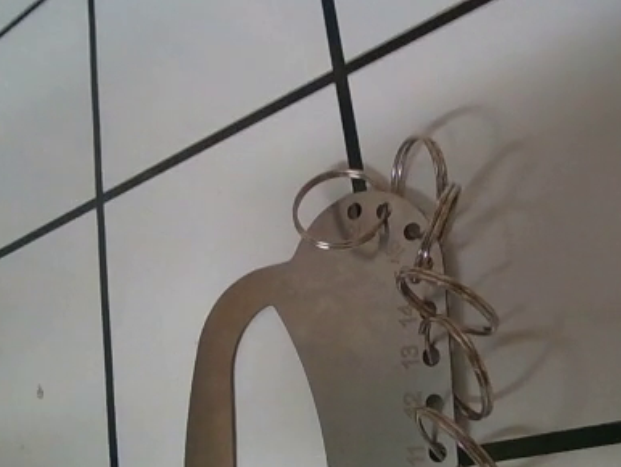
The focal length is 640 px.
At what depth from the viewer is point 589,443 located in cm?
11.4

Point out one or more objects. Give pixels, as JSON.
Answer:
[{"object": "keyring", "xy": [383, 424]}]

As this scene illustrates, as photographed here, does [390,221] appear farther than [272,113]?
No

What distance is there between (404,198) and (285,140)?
0.142 ft

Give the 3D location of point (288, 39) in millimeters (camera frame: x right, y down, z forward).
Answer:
(-6, -54, 185)

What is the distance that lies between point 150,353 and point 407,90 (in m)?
0.107

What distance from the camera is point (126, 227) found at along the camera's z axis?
212mm

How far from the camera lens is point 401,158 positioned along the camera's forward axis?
152mm

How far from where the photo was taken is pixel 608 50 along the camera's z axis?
129 millimetres

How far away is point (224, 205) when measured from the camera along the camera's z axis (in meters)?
0.187

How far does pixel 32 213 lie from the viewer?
0.811 ft

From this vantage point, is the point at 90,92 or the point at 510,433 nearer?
the point at 510,433

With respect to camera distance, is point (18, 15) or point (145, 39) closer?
point (145, 39)

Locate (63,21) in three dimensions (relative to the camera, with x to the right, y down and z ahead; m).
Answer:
(-0.095, -0.082, 0.261)

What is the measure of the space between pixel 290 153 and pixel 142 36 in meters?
0.086

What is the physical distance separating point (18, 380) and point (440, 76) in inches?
7.13

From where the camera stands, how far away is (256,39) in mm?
192

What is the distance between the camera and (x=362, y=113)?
0.536ft
